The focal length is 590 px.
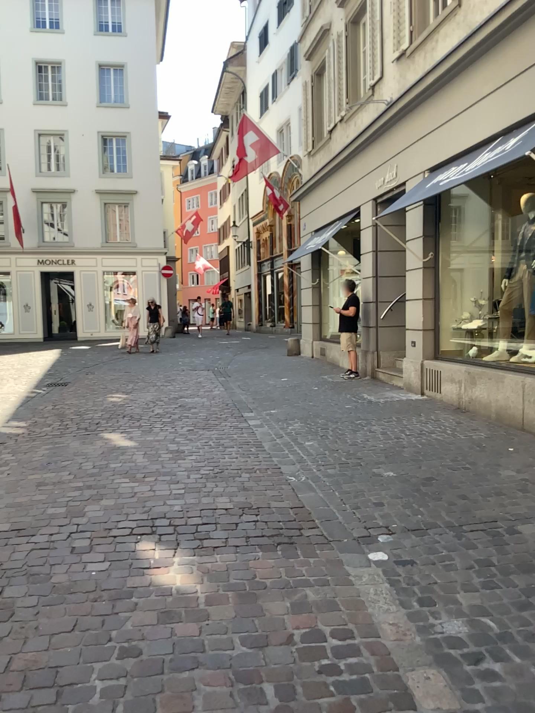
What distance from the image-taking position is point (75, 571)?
288 cm

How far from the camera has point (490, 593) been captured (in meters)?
2.67

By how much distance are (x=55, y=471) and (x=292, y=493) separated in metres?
1.83

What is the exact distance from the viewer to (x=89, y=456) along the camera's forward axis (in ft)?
16.0

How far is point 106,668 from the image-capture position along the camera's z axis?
2.12 m

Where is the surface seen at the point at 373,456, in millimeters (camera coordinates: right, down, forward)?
(876, 857, 4961)

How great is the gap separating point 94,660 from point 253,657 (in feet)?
1.90

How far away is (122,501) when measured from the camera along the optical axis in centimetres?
387

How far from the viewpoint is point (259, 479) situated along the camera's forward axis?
4441mm

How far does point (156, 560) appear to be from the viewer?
3.00 metres

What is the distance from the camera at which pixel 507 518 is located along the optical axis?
3.53 m

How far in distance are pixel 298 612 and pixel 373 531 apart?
103 centimetres

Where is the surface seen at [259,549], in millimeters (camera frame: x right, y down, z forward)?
(-50, 1035, 3160)

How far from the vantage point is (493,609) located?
8.30 feet

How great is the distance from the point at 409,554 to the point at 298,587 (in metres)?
0.71

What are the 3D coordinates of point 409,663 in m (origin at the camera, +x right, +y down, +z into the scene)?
(0.52, 1.13, 2.17)
